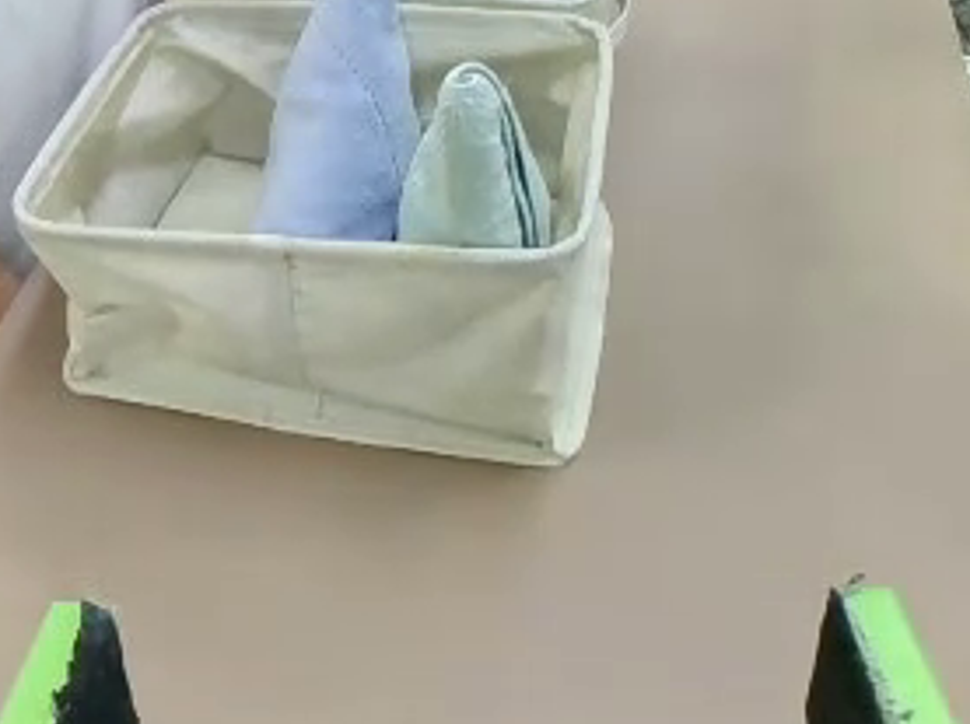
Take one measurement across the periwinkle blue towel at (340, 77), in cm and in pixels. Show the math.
True size ~ 6.5 cm
Edge pixels: (290, 68), (411, 90)
Apparent size = sqrt((411 - 290)**2 + (90 - 68)**2) = 123 px
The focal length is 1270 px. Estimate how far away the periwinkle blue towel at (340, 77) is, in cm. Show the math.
Distance from the camera = focal length * true size / apparent size = 1270 * 6.5 / 123 = 67.1 cm
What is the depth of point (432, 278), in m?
0.557
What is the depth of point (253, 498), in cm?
61.5
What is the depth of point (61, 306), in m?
0.710
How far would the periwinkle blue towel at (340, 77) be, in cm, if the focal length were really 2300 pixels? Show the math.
Distance from the camera = focal length * true size / apparent size = 2300 * 6.5 / 123 = 121.5 cm
